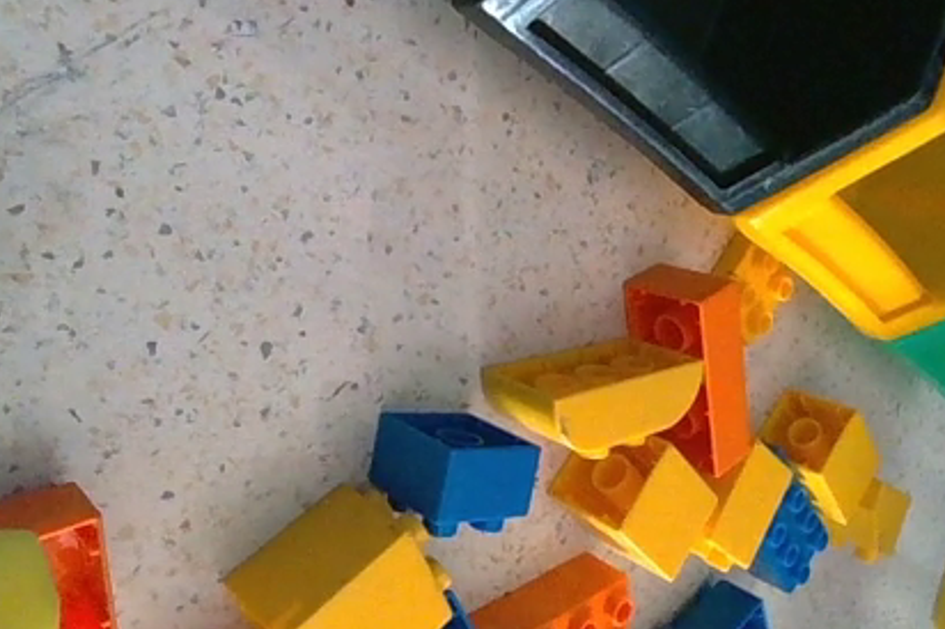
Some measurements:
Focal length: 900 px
Q: Does a leftward translation of the gripper move it away from the yellow bin near (925, 223)?
a) Yes
b) No
A: a
Q: With a forward move of 5.7 in, do the fingertips end up beyond where they'd be level with the yellow bin near (925, 223)?
a) No
b) Yes
A: a
